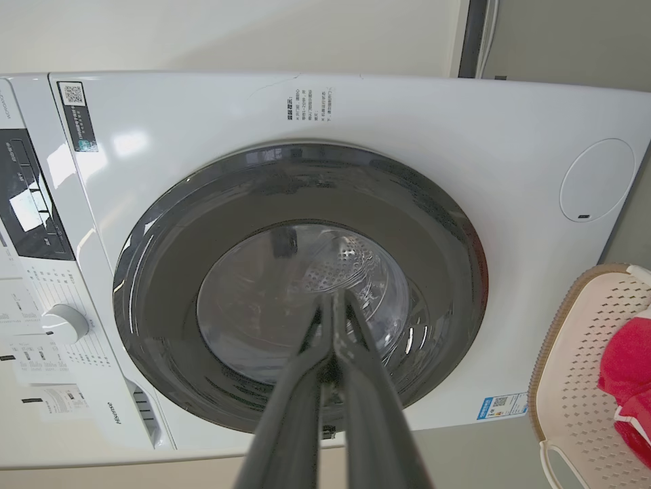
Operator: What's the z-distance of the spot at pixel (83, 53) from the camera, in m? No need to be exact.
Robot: Close to 0.79 metres.
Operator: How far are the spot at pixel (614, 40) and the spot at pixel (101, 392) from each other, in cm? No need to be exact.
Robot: It's about 101 centimetres.
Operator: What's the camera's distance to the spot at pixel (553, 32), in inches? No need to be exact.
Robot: 25 inches or so.
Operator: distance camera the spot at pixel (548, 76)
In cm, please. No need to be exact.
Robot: I'd estimate 64 centimetres.
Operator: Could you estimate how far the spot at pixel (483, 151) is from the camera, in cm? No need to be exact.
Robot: The camera is 41 centimetres from the spot at pixel (483, 151).
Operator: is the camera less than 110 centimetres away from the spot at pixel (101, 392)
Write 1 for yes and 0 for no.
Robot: 1
